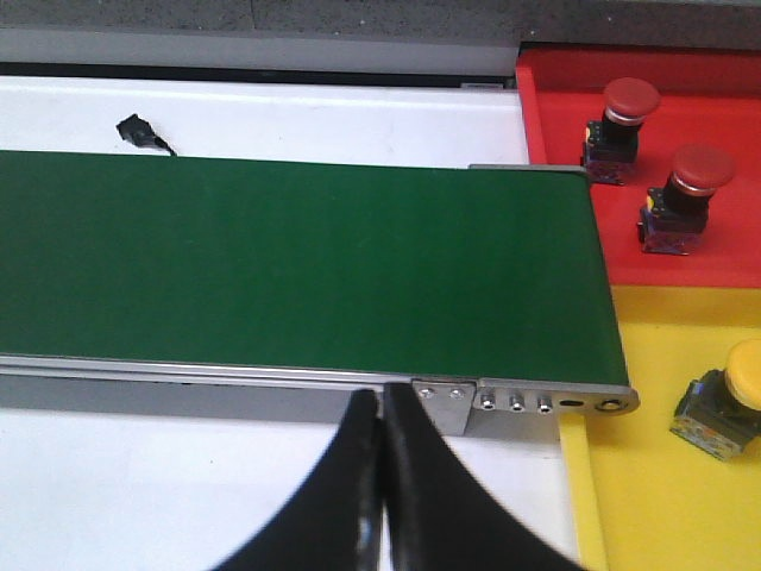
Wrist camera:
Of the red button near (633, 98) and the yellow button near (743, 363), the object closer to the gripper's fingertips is the yellow button.
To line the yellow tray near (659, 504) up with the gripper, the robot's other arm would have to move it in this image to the left.
